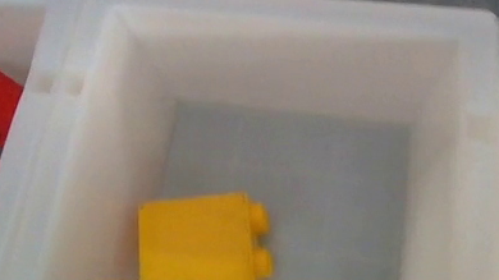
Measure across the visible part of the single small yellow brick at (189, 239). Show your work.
Real span ≈ 4.3 cm
Opposite edges: (139, 241), (262, 237)
Apparent span = sqrt((262 - 139)^2 + (241 - 237)^2) = 123 px
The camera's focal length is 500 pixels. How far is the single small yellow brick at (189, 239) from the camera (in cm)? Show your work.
Depth = focal length * real span / apparent span = 500 * 4.3 / 123 = 17.5 cm
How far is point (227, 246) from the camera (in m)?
0.17
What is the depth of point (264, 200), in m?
0.20
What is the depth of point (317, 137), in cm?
20.7
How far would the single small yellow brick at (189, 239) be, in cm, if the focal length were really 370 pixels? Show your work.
Depth = focal length * real span / apparent span = 370 * 4.3 / 123 = 12.9 cm
